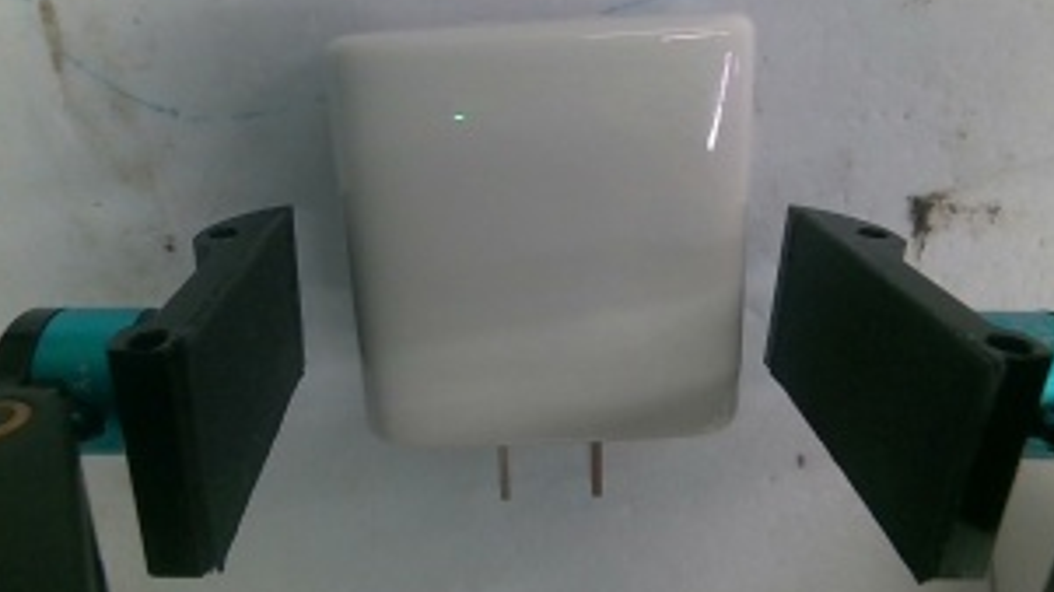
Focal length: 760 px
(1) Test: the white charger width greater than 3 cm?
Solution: yes
